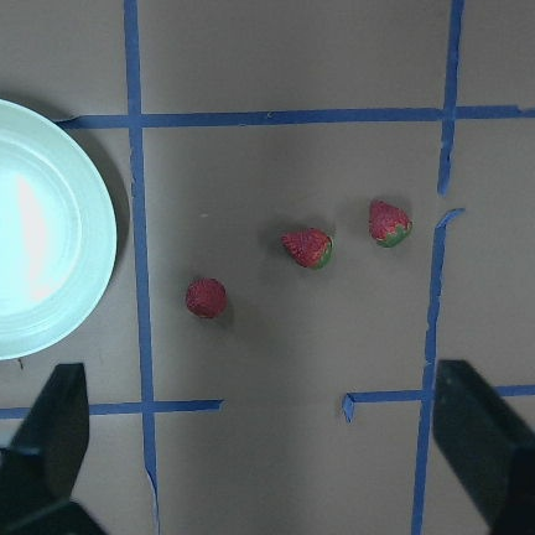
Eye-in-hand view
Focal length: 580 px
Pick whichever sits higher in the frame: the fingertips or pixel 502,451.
the fingertips
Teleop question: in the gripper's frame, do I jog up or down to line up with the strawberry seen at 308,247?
down
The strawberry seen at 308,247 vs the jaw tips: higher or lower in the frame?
higher
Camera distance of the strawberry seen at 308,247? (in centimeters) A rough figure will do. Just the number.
43
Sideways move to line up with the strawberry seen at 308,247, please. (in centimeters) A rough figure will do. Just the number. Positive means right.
+5
